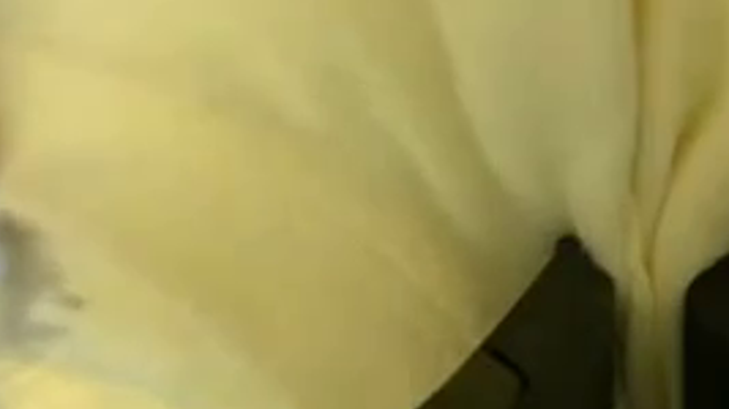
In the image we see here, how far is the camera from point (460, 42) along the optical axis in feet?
0.394

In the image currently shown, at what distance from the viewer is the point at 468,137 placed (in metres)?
0.124

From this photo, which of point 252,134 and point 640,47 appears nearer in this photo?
point 640,47

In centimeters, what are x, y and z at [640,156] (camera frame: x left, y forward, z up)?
(-3.1, 9.7, 0.5)

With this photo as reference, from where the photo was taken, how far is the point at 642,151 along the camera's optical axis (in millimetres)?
97

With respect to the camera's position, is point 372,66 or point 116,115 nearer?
point 372,66

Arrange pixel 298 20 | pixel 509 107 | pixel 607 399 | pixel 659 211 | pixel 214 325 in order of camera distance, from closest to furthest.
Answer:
pixel 607 399, pixel 659 211, pixel 509 107, pixel 298 20, pixel 214 325

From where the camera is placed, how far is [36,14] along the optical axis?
6.69 inches

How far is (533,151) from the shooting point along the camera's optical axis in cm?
11.3

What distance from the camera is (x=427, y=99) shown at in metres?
0.128

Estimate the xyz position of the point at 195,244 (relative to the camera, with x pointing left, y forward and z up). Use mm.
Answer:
(28, 161, -6)

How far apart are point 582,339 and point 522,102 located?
45mm

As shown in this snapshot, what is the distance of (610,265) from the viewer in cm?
9.8

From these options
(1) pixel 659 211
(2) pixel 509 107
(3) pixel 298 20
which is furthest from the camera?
(3) pixel 298 20

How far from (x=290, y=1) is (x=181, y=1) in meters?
0.022

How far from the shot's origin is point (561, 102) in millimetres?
108

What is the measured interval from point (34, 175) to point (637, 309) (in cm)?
12.5

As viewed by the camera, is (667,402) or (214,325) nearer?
(667,402)

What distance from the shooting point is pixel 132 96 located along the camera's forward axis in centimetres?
16.2

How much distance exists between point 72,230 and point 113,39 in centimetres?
3.6

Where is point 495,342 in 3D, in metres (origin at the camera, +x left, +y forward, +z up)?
(-0.011, 0.076, -0.012)

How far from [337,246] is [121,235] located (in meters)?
0.043
